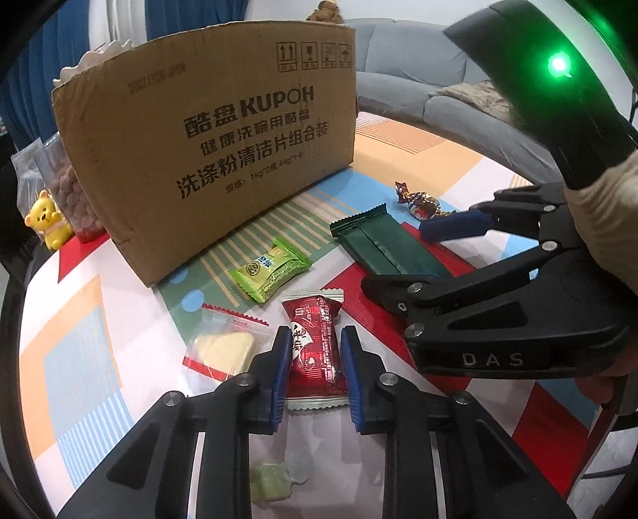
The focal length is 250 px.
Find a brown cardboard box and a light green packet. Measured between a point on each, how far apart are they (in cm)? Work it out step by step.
Brown cardboard box: pixel (193, 130), depth ≈ 11.2 cm
Light green packet: pixel (264, 274), depth ≈ 14.6 cm
Offset across the image ≈ 9.2 cm
Depth offset = 14.6 - 11.2 = 3.4 cm
Straight-line distance = √(offset across the image² + depth offset²) = √(9.2² + 3.4²) = 9.8 cm
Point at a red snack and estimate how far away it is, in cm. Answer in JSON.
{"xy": [315, 383], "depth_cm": 9.8}
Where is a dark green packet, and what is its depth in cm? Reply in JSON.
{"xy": [377, 242], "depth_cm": 16.1}
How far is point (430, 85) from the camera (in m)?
1.02
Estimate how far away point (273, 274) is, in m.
0.15
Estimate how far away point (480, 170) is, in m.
0.27
